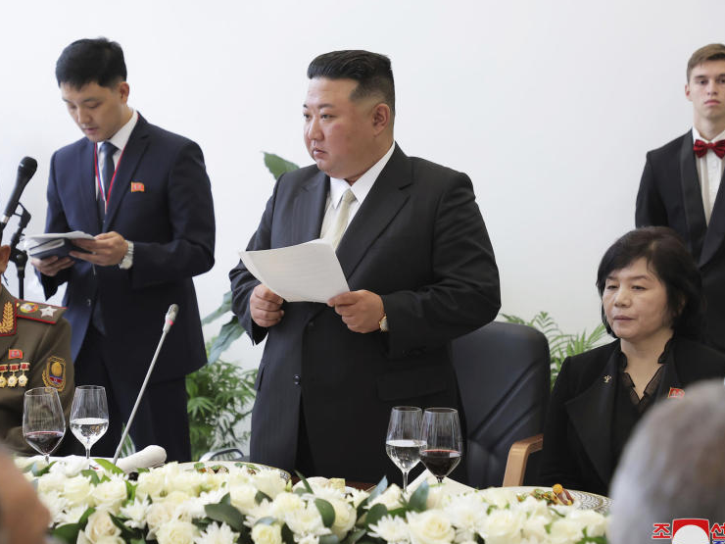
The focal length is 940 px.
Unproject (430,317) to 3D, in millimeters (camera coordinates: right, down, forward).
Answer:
(163, 108, 2267)

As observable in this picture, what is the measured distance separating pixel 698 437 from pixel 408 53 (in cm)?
412

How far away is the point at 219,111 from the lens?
4.92m

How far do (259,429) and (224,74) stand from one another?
288cm

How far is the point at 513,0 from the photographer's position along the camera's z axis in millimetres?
4394

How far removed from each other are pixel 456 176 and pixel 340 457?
30.4 inches

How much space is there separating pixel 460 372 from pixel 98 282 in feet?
4.19

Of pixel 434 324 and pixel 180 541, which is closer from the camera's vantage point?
pixel 180 541

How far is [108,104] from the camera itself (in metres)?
3.16

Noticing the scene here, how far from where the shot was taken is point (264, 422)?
2.44 metres

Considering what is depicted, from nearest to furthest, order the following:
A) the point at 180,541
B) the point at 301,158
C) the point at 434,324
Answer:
the point at 180,541
the point at 434,324
the point at 301,158

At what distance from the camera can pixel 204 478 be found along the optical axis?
1.42m

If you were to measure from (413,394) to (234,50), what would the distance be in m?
3.04

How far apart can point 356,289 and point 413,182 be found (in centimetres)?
32

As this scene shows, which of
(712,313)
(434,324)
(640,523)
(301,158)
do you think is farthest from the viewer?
(301,158)

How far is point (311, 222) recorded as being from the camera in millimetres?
2456

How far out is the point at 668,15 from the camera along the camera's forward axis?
4208 mm

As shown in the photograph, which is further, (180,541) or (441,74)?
(441,74)

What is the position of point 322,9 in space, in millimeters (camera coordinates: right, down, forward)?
(-201, -1330, 4727)

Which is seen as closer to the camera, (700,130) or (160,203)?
(160,203)

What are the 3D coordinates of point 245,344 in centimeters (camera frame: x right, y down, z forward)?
(-62, 38, 493)

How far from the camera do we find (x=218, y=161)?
4.92 meters

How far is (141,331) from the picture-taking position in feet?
10.3
